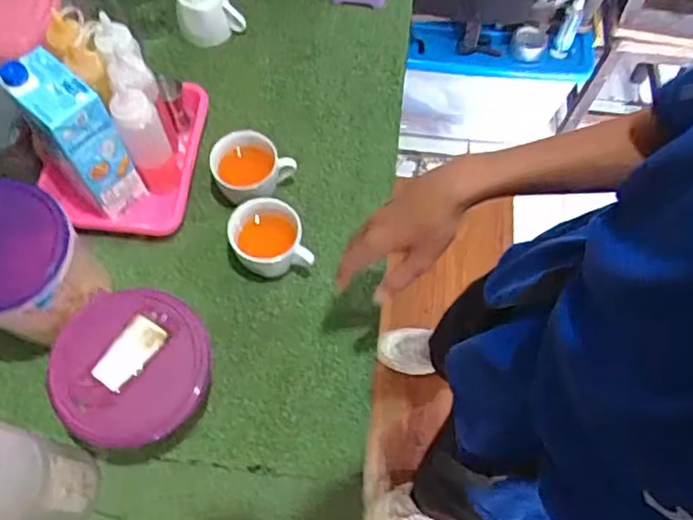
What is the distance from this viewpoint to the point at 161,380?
587 mm

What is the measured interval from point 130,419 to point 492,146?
166.3cm

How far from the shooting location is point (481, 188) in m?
0.474

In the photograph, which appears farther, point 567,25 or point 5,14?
point 567,25

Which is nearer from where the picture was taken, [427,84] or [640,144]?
[640,144]

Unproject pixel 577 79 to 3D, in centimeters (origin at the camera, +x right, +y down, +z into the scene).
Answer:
(65.5, -51.2, 171.9)

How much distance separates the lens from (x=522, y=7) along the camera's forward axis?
1705 mm

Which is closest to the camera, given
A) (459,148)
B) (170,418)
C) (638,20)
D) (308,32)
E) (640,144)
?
(640,144)

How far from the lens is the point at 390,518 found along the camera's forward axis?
1.254 meters

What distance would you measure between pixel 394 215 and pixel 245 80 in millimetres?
468

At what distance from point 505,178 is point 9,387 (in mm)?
570

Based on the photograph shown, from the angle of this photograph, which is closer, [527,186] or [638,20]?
[527,186]

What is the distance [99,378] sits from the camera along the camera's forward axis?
1.888ft

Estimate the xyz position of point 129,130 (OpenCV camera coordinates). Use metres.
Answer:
(-0.235, -0.140, 0.655)

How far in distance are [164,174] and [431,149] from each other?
53.27 inches

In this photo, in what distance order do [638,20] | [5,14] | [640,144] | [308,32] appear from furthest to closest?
[638,20]
[308,32]
[5,14]
[640,144]

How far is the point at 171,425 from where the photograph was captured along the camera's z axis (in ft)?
1.902

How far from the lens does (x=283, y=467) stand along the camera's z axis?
649mm

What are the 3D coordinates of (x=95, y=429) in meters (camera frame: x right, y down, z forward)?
(-0.231, 0.156, 0.558)

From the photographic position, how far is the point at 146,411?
573 millimetres

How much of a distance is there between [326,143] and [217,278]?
0.241 m

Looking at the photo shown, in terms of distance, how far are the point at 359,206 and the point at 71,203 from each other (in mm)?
362

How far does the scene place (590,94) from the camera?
1.849m
